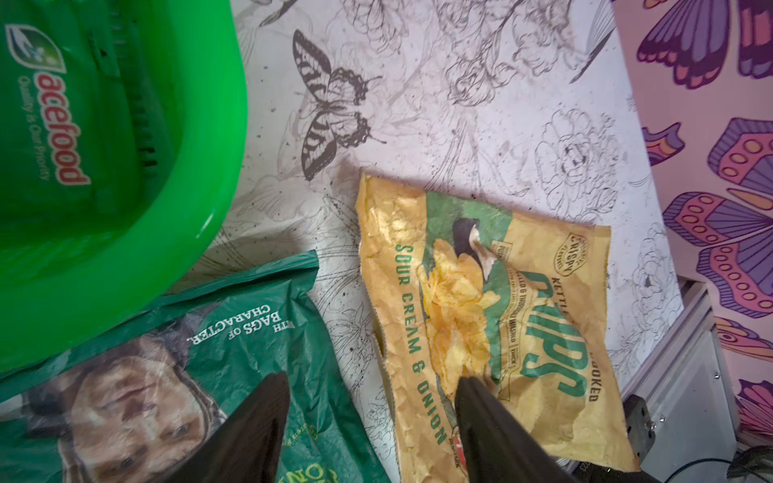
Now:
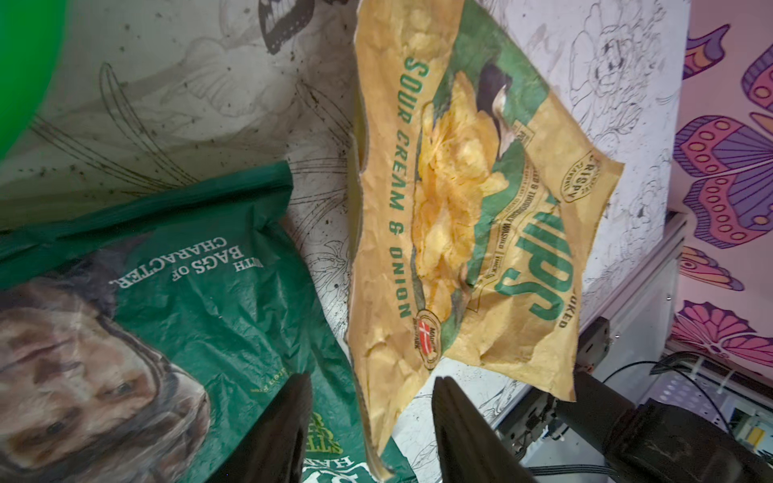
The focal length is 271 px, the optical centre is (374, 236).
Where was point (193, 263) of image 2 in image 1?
[244, 326]
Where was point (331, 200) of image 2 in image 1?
[347, 277]
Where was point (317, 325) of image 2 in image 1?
[334, 382]
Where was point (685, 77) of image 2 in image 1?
[654, 163]
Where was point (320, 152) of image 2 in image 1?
[339, 241]
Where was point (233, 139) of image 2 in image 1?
[279, 236]
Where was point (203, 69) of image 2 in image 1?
[265, 194]
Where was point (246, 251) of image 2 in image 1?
[283, 316]
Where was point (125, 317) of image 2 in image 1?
[193, 367]
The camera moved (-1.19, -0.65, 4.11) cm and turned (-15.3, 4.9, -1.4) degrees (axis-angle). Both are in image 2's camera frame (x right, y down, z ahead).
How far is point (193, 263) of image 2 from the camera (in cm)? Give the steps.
Same point in image 1: (244, 326)
Lens distortion: small
Without the rotation = (244, 326) rotated by (15.3, -4.9, 1.4) degrees = (220, 249)
Disparity in x = 220 − 193 = 27 px
Pixels from centre = 220 − 374 = -154 px
Depth = (focal length × move right − pixels from centre × move ahead) ÷ disparity = (271 × (-1.19) − (-154) × 4.11) ÷ 27 = (-322.49 − (-632.94)) ÷ 27 = 310.45 ÷ 27 = 11.5 cm
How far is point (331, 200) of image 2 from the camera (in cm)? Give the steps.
Same point in image 1: (347, 277)
Lens distortion: small
Without the rotation = (347, 277) rotated by (15.3, -4.9, 1.4) degrees = (323, 203)
Disparity in x = 323 − 331 = -8 px, too small to triangulate
Depth by eye ≈ 14.7 cm
